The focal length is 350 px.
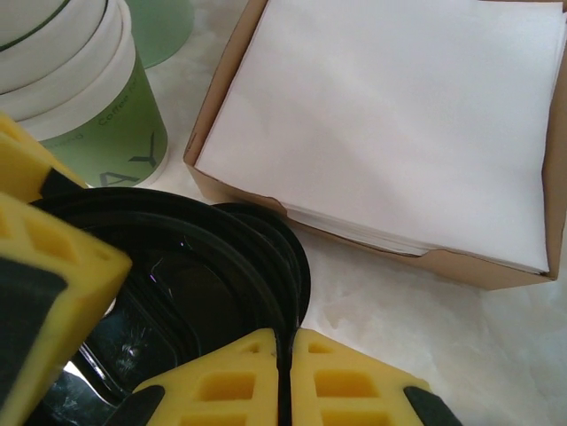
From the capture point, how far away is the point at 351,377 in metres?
0.07

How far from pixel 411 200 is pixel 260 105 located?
109mm

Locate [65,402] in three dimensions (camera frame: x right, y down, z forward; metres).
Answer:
(-0.065, 0.055, 0.103)

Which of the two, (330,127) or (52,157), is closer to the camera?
(52,157)

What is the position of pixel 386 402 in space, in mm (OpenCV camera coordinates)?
(17, 31, 59)

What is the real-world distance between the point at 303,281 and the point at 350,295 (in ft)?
0.17

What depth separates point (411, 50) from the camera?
0.24 metres

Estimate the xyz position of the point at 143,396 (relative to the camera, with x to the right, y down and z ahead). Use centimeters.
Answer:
(-2.5, 3.2, 6.1)

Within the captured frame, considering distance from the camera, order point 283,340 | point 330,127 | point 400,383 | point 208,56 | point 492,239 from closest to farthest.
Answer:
point 400,383
point 283,340
point 492,239
point 330,127
point 208,56

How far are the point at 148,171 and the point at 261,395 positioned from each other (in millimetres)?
197

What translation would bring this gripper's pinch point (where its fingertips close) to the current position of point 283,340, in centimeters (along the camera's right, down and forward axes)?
(-0.1, -0.5, -0.8)

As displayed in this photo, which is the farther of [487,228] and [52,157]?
[487,228]

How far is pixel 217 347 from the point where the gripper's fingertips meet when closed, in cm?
2.7

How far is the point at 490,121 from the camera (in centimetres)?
22.2

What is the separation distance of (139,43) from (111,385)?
0.24 metres

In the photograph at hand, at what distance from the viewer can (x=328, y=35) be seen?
0.24 m

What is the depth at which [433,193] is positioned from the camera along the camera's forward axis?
20.4cm

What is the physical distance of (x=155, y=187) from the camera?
0.25m

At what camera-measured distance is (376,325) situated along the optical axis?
0.22 m

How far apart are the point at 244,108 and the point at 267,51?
0.05 m

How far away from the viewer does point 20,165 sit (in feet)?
0.29

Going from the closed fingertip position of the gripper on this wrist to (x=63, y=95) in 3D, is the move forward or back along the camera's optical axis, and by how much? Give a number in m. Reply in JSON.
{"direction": "forward", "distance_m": 0.040}

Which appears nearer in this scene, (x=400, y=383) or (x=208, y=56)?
(x=400, y=383)

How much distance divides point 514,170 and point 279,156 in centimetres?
14.3

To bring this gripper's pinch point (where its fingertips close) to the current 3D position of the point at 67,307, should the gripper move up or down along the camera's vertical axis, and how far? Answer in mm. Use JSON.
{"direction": "up", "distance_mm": 22}

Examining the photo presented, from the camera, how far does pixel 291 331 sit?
0.09 meters

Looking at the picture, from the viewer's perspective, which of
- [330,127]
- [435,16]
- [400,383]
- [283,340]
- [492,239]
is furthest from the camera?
[435,16]
